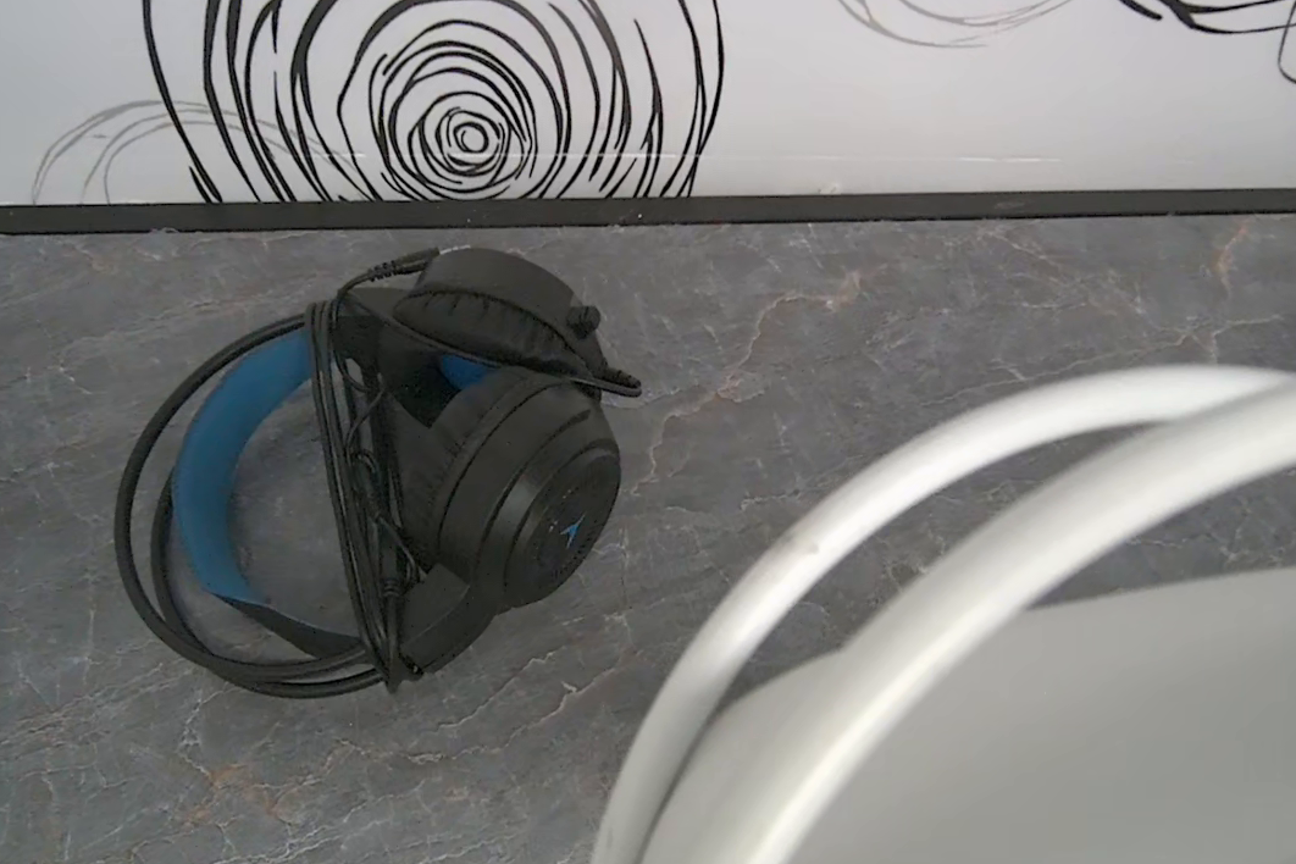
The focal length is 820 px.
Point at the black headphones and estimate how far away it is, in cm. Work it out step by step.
Position in the image: (403, 352)
Opposite edges: (283, 319), (472, 641)
Apparent span = sqrt((472 - 283)^2 + (641 - 319)^2) = 373 px
Real span: about 17.5 cm
Depth = focal length * real span / apparent span = 820 * 17.5 / 373 = 38.5 cm
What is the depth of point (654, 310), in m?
0.476
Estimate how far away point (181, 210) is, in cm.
49.3
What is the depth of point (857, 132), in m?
0.525
